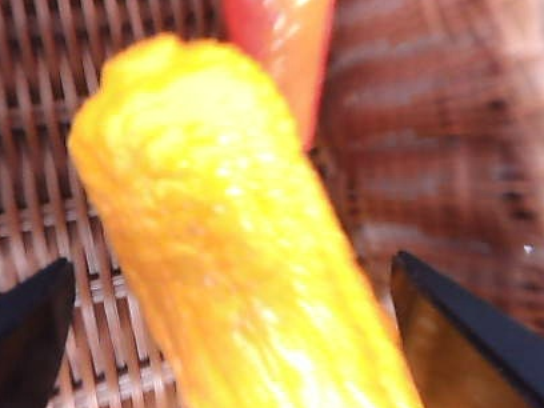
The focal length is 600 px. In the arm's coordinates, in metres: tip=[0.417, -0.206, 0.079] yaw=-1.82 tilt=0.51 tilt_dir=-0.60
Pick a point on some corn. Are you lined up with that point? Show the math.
Corn: at (238, 272)
Spot straight below the gripper: (240, 271)
Gap right in the image: about -0.002 m
Gap up in the image: about 0.000 m
Image right, in the arm's axes = (cos(yaw), sin(yaw)) = (cos(-1.82), sin(-1.82)) = (-0.247, -0.969)
Image up, in the arm's axes = (-sin(yaw), cos(yaw)) = (0.969, -0.247)
Move = gap right * image right + gap up * image up = -0.002 * (-0.247, -0.969) + 0.000 * (0.969, -0.247) = (0.000, 0.002) m
Goal = tip + move = (0.417, -0.206) + (0.000, 0.002) = (0.417, -0.204) m
Distance to move = sqrt(0.000^2 + 0.002^2) = 0.002 m
Lined up (within 0.02 m)? 0.002 < 0.02, so yes
